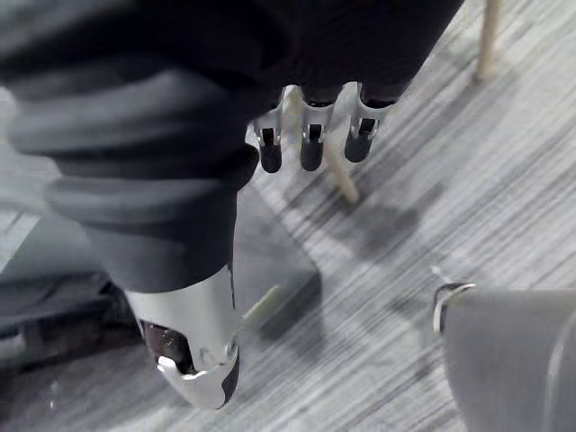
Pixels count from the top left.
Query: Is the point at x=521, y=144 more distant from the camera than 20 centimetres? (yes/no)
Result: Yes
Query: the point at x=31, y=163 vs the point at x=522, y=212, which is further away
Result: The point at x=522, y=212
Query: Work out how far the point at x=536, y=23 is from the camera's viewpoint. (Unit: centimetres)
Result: 51.5 centimetres
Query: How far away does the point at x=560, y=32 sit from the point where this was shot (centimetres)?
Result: 49.4 centimetres
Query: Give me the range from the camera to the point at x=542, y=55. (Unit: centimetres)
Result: 50.1 centimetres
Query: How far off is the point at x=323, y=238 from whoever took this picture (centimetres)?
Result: 62.0 centimetres
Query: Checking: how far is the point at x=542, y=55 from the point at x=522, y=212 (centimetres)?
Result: 30.8 centimetres
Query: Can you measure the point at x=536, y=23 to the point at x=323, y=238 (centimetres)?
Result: 59.0 centimetres
